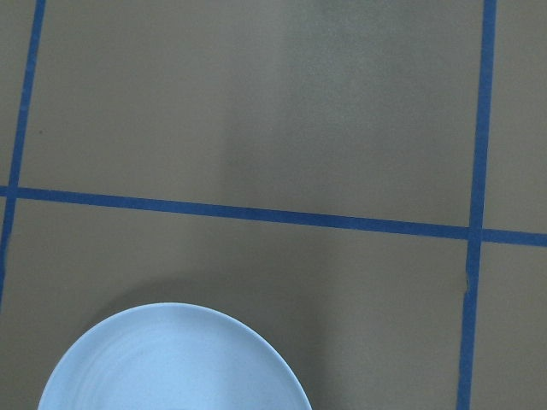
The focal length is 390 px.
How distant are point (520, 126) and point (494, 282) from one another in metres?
0.13

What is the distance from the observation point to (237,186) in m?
0.34

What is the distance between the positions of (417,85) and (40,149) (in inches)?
13.29

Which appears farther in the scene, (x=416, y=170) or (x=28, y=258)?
(x=28, y=258)

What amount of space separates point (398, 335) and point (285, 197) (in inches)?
5.65

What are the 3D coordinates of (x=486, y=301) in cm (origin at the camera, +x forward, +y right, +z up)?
(31.0, 16.8, -7.8)

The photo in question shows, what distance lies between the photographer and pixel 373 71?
33.0cm

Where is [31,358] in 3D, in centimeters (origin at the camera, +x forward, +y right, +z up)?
(35.1, -21.7, -13.9)

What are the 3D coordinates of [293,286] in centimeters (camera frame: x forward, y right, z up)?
(32.8, 1.7, -6.9)

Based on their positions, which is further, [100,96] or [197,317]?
[100,96]

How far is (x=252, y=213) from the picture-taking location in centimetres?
33.5

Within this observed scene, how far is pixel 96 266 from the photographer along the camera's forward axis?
34.9 cm

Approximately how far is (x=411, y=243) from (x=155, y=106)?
0.25 m

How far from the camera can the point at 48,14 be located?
36.8cm

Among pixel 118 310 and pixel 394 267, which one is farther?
pixel 118 310

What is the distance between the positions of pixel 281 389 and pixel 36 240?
25.2 centimetres

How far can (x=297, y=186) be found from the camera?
1.089 feet

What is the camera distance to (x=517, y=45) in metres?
0.32

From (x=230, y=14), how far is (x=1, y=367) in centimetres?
37.7

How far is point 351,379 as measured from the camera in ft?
1.05

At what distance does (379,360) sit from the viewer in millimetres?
317
